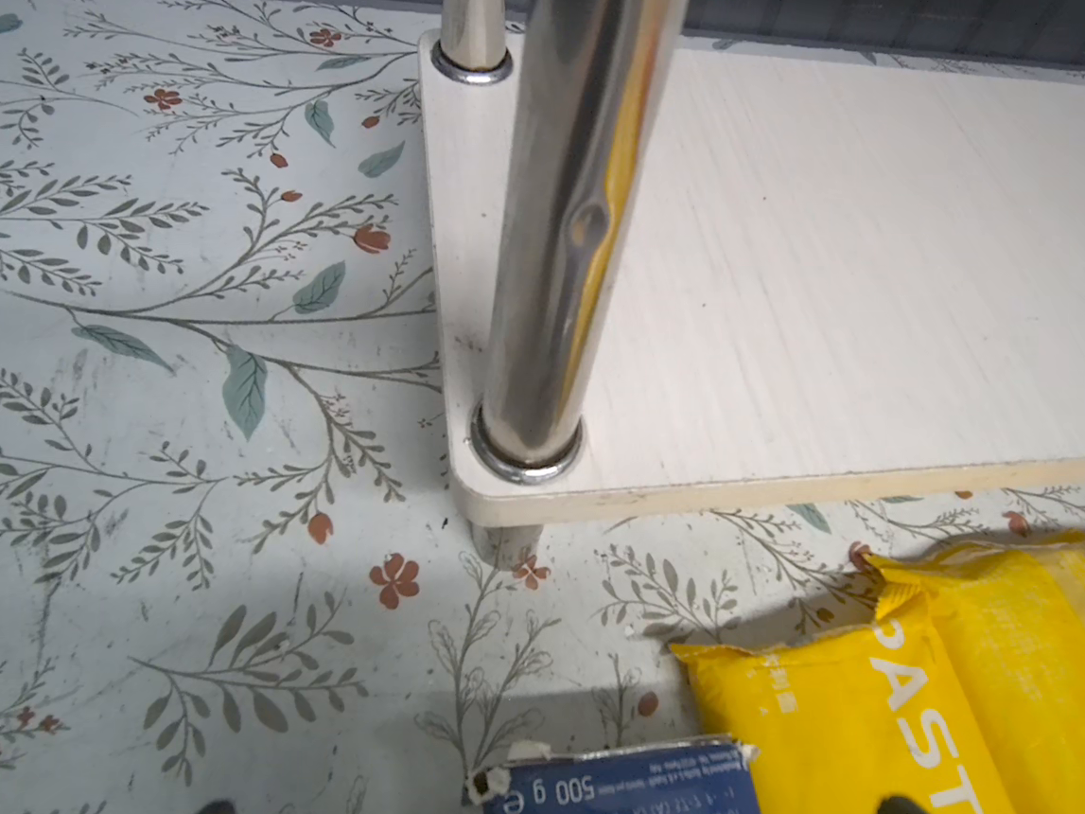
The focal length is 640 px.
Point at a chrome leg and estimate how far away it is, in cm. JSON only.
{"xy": [607, 10], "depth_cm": 7.8}
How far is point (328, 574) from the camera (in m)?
0.208
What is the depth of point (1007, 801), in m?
0.185
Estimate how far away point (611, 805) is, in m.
0.157
